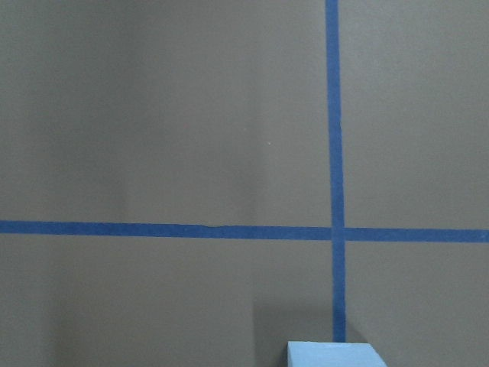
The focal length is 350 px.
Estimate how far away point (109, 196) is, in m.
0.270
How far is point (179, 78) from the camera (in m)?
0.273
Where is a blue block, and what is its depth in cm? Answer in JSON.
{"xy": [304, 353], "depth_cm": 24.8}
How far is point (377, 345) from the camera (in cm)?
26.2
